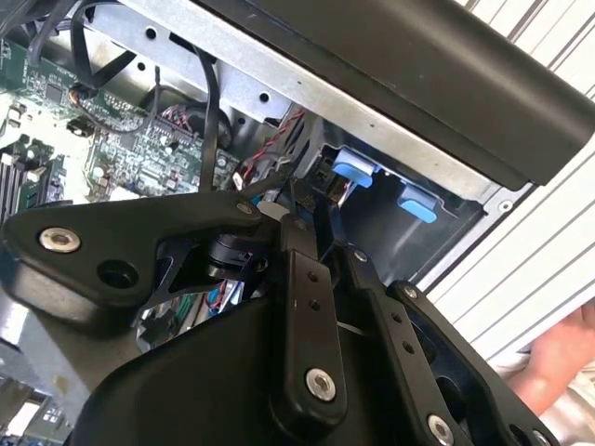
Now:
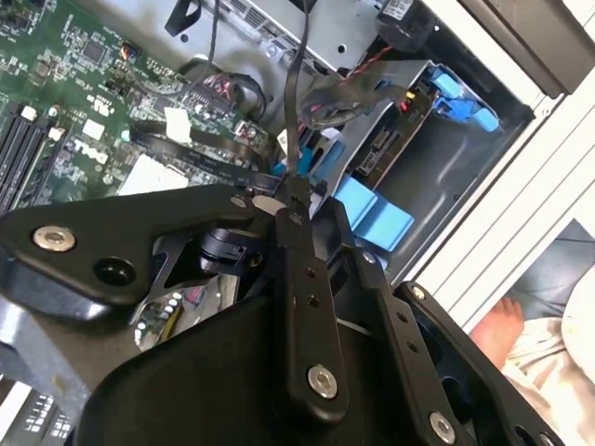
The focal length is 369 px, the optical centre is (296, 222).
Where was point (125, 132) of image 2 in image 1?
[98, 168]
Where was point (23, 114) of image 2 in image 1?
[3, 160]
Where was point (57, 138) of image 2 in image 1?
[36, 179]
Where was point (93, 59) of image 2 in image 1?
[56, 101]
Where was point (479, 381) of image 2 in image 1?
on the gripper
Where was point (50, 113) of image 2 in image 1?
[29, 155]
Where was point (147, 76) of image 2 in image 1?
[108, 112]
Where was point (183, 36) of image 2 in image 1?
[139, 65]
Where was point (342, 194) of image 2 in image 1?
hidden
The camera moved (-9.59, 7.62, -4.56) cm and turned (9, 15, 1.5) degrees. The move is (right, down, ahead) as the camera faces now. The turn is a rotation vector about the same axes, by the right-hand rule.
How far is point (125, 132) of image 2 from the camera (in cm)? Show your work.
Match in image 1: (98, 168)
Lens distortion: small
With the camera's turn undone = (98, 168) rotated by (-9, -15, -1.5) degrees = (-48, 229)
Shift in x = -48 - 125 = -173 px
Pixels from centre = -48 - 296 = -344 px
Depth = (focal length * move right - pixels from centre * move ahead) / shift = (369 * (-9.59) - (-344) * (-4.56)) / (-173) = (-3538.71 - 1568.64) / (-173) = -5107.35 / (-173) = 29.5 cm
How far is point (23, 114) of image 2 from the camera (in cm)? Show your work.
Match in image 1: (3, 160)
Lens distortion: small
With the camera's turn undone = (3, 160) rotated by (-9, -15, -1.5) degrees = (-196, 220)
Shift in x = -196 - 23 = -219 px
Pixels from centre = -196 - 296 = -492 px
Depth = (focal length * move right - pixels from centre * move ahead) / shift = (369 * (-9.59) - (-492) * (-4.56)) / (-219) = (-3538.71 - 2243.52) / (-219) = -5782.23 / (-219) = 26.4 cm
